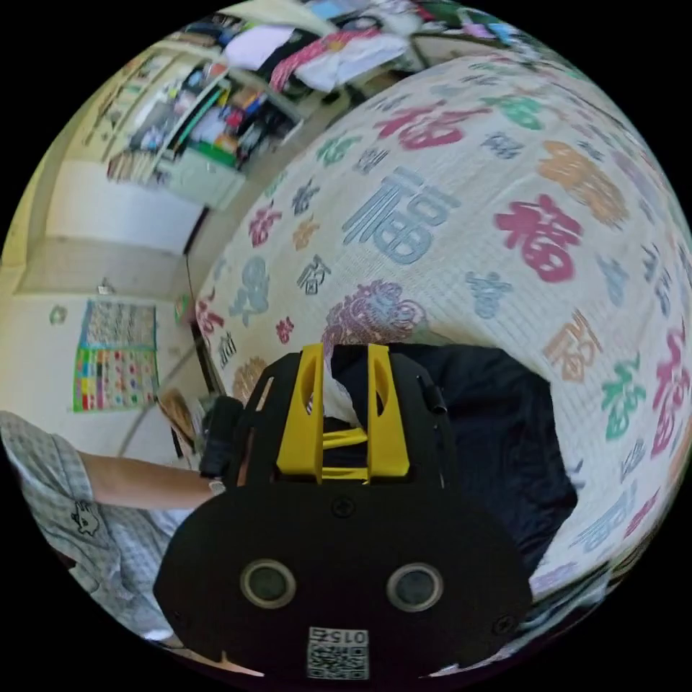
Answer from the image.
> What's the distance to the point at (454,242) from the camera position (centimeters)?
21.6 centimetres
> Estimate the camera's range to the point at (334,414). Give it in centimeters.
30.4 centimetres
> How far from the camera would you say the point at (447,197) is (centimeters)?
21.5 centimetres
